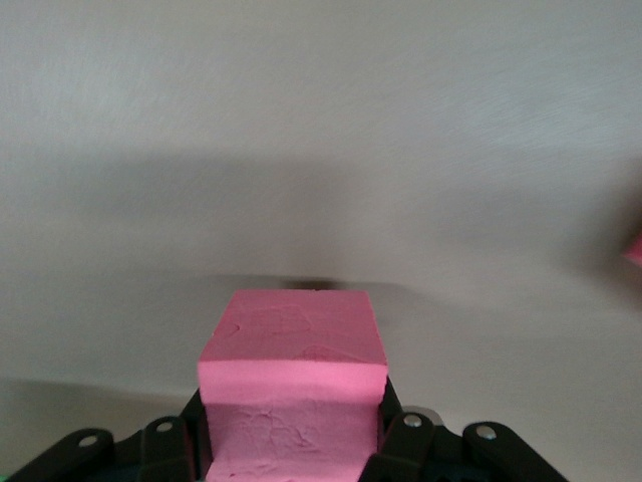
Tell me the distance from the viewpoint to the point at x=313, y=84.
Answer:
~7.1 in
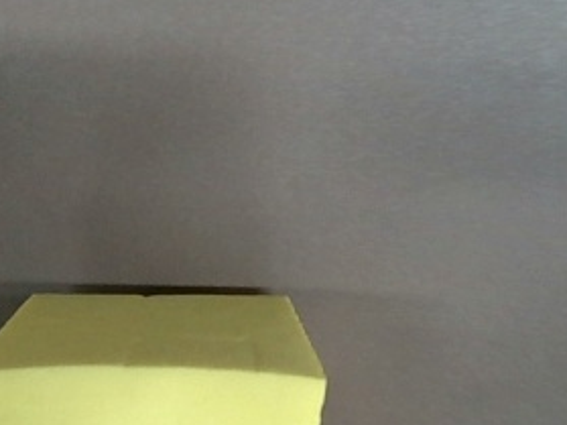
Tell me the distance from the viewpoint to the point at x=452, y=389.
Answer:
~8.2 in
